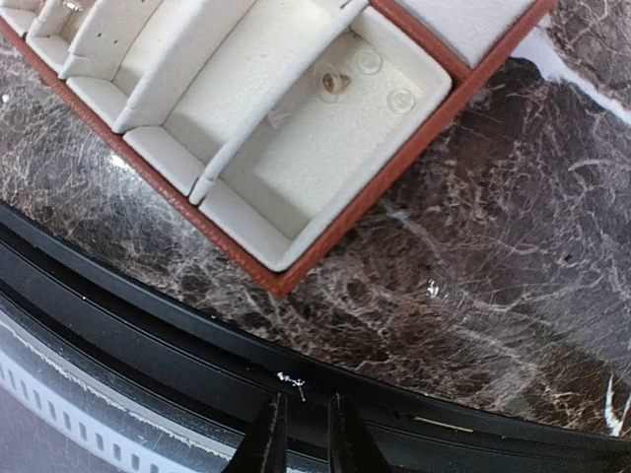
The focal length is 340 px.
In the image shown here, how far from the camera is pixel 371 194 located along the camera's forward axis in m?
0.06

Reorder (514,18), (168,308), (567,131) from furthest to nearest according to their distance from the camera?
(168,308) > (567,131) > (514,18)

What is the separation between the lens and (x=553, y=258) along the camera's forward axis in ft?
0.28

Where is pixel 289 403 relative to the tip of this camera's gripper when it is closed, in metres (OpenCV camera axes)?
(-0.006, 0.006, 0.015)

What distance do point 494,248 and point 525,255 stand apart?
0.038 ft

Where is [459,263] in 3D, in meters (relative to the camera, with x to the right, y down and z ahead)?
(0.043, 0.007, 0.088)

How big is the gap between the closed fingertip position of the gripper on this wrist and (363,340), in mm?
27

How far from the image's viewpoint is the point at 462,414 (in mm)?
103

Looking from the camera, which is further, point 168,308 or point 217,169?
point 168,308

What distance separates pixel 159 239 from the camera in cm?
9.7

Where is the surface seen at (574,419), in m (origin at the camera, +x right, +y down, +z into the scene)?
(0.118, 0.080, 0.100)

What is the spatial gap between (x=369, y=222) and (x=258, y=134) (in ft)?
0.12

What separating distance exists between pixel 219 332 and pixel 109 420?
0.274ft

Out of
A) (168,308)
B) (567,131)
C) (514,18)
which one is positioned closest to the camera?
(514,18)

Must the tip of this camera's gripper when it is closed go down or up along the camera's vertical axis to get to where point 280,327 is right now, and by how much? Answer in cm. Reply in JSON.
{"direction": "up", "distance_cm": 2.4}

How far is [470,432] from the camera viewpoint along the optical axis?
107 millimetres

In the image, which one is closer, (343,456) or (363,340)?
(343,456)

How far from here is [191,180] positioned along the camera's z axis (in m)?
0.07

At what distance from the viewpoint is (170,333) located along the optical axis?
0.353 feet

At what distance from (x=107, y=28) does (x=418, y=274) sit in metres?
0.11

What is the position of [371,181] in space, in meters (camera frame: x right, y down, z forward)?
(0.012, -0.011, 0.063)

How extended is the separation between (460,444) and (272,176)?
12.4cm

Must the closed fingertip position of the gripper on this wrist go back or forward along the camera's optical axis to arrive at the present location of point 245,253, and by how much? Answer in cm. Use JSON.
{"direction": "back", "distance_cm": 2.3}

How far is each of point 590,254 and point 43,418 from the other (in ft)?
0.88

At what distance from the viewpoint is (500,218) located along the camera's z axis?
0.274 feet

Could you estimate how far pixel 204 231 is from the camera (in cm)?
6.9
